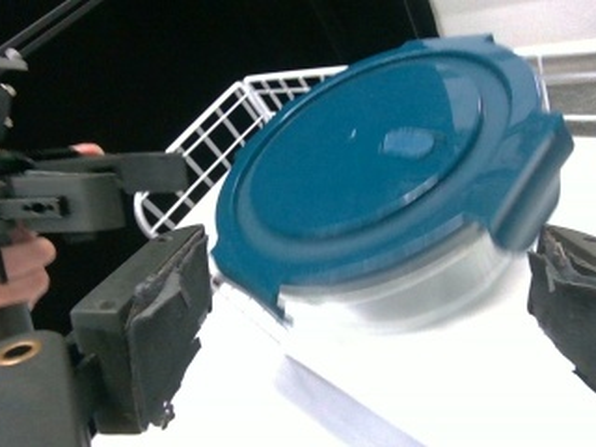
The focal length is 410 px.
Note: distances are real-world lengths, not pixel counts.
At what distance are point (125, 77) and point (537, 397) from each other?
1.00m

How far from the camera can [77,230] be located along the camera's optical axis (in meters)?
0.17

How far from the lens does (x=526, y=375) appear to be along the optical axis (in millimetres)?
304

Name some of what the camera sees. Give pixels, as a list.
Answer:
- container [379,168]

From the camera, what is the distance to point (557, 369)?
294 millimetres

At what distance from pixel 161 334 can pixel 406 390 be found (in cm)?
32.3

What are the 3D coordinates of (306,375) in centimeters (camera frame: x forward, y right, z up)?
(43.0, 1.0, -16.1)

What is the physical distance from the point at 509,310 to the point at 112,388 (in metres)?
0.35

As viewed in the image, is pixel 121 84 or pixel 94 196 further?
pixel 121 84

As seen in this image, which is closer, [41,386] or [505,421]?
[41,386]

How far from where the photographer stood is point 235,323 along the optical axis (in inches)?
21.04

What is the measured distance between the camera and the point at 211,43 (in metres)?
1.04

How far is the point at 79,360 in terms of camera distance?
7.0cm

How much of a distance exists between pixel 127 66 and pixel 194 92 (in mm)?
162

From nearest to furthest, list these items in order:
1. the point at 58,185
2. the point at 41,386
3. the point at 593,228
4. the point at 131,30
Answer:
the point at 41,386, the point at 58,185, the point at 593,228, the point at 131,30

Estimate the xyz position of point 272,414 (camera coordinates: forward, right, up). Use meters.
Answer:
(0.421, -0.025, -0.197)

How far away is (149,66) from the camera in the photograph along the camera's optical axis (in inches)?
38.70

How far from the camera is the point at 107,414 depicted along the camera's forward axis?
0.07 metres
